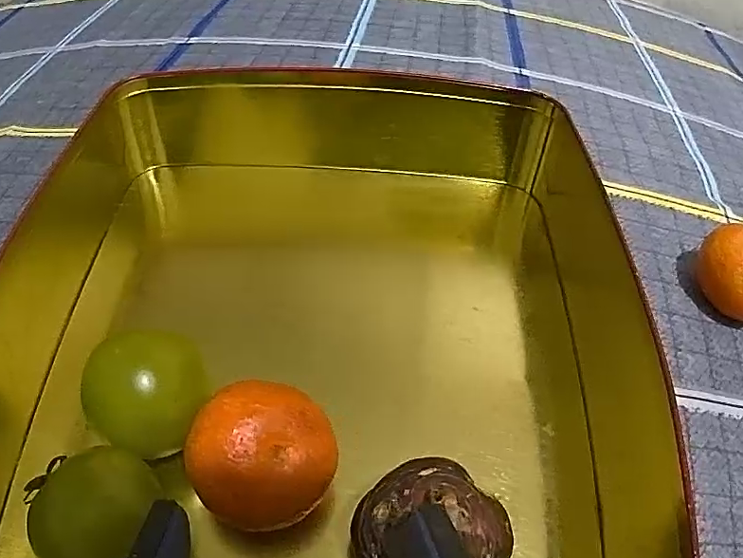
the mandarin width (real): 4 cm
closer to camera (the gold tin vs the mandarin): the mandarin
